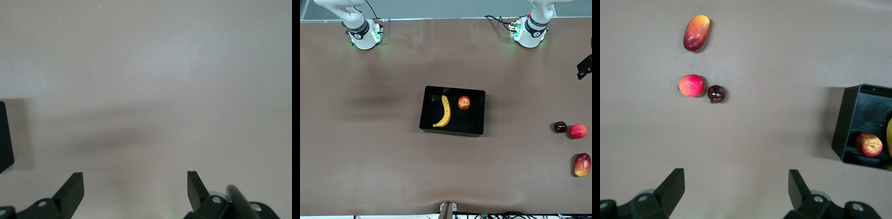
Between the mango-like fruit at (696, 33) and point (730, 207), the one that comes first in depth is the mango-like fruit at (696, 33).
Measured in 3D, the distance from the mango-like fruit at (696, 33) to the apple at (869, 144) is 646 mm.
Relative to the camera, the apple at (869, 144) sits at a depth of 552 mm.
The photo places point (710, 101) at a depth of 594 mm.
Along the camera's viewing axis, point (723, 97) is 587 mm out.
